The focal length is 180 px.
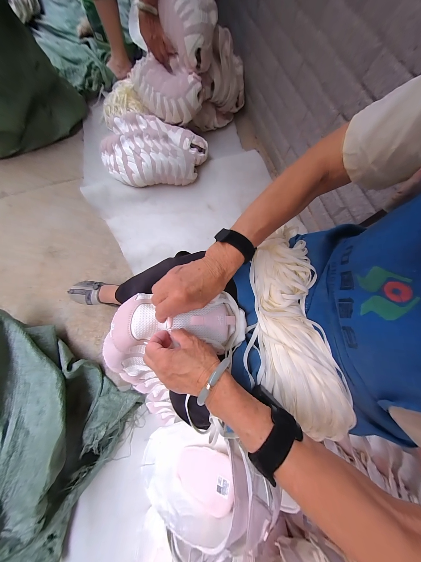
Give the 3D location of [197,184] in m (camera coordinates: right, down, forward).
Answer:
(-0.064, -0.455, 0.855)

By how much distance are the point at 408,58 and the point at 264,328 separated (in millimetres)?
682

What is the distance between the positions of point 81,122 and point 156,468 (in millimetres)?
1426

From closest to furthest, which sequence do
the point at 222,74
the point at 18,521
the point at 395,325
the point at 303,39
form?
1. the point at 395,325
2. the point at 18,521
3. the point at 303,39
4. the point at 222,74

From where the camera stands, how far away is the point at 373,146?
0.626 ft

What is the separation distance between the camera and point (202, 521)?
327 millimetres

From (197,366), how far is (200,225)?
0.700m

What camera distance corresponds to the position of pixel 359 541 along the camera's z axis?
0.146 meters

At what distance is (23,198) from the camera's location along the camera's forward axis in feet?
2.739

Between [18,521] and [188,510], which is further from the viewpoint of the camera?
[18,521]

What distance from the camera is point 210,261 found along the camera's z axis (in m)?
0.257

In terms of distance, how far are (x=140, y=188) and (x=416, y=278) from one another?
0.921m

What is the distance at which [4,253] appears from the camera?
74.0 cm

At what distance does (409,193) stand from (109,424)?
2.649ft

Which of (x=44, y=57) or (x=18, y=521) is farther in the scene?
(x=44, y=57)

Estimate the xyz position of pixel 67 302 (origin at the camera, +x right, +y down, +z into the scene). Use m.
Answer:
(-0.556, 0.084, 0.701)

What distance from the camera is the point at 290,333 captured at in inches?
12.49

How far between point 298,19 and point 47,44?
1.529m

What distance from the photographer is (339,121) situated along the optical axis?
567mm

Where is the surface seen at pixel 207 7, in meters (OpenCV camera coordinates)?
(-0.010, -0.948, 0.627)

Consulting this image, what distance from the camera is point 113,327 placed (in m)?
0.289

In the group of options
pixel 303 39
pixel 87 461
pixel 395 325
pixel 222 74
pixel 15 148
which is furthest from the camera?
pixel 15 148

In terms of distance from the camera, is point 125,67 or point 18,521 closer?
point 18,521
